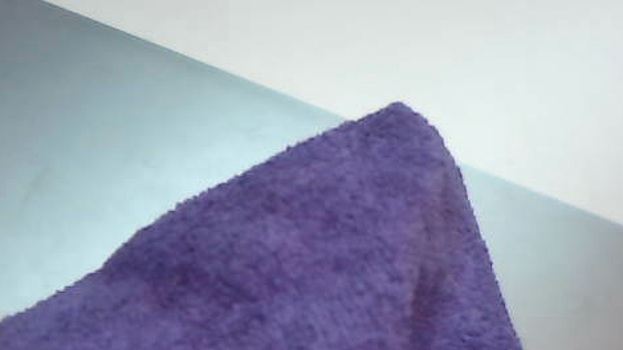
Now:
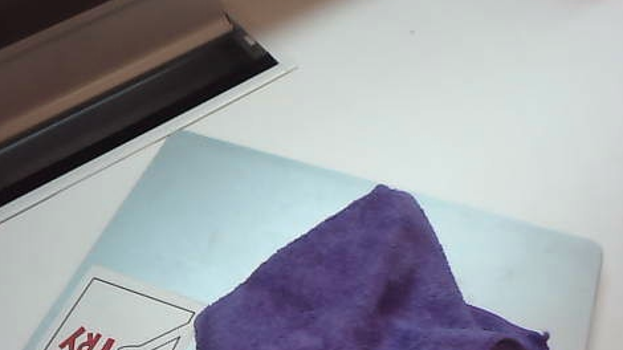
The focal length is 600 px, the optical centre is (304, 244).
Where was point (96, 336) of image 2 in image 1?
out of view
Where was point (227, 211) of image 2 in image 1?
[77, 136]
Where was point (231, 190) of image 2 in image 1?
[91, 100]
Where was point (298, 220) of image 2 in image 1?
[212, 169]
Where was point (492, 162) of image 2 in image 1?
[530, 120]
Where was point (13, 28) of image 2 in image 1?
out of view
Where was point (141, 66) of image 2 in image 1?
out of view
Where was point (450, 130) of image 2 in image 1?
[465, 65]
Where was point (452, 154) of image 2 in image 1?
[470, 100]
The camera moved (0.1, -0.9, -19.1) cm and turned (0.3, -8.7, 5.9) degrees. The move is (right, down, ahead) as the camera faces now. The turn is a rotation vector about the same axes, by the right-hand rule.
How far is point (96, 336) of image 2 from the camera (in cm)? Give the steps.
In image 1: out of view, so can't triangulate
Estimated depth ≈ 38.2 cm
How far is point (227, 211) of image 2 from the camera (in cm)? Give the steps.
In image 1: (77, 136)
Lens distortion: small
Without the rotation = (77, 136) rotated by (-0.3, 8.7, -5.9) degrees = (167, 162)
Parallax in x = 167 - 227 = -60 px
Pixels from centre = 167 - 304 = -137 px
Depth = (focal length · move right - pixels from centre · move ahead) / parallax = (600 · 0.1 - (-137) · (-19.1)) / (-60) = (60 - 2616.7) / (-60) = -2556.7 / (-60) = 42.6 cm
